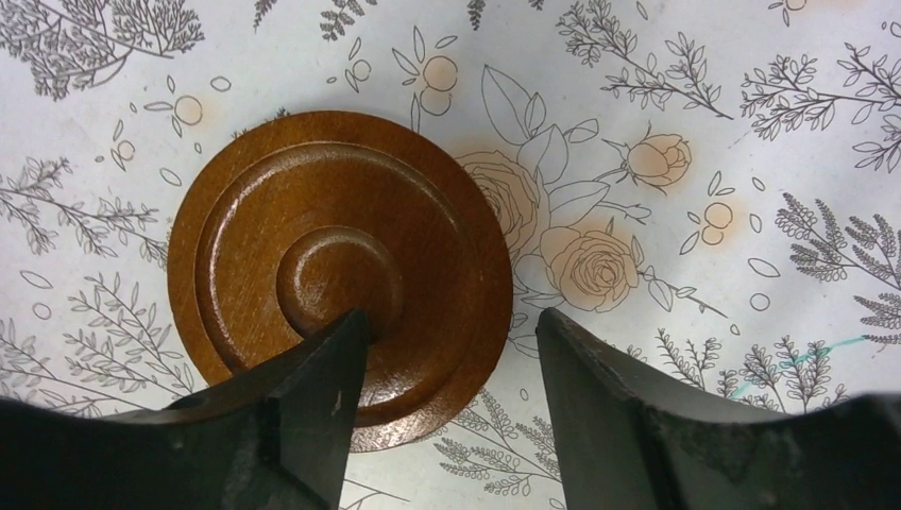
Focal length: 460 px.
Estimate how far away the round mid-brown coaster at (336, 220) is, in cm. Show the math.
Actual size ≈ 10.9 cm
Opposite edges: (185, 197), (502, 347)
Size in pixels = sqrt((502 - 185)^2 + (347 - 197)^2) = 351 px
Depth = focal length * actual size / size in pixels = 460 * 10.9 / 351 = 14.3 cm
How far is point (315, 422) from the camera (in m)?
0.095
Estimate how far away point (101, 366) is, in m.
0.164
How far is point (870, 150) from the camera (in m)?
0.138
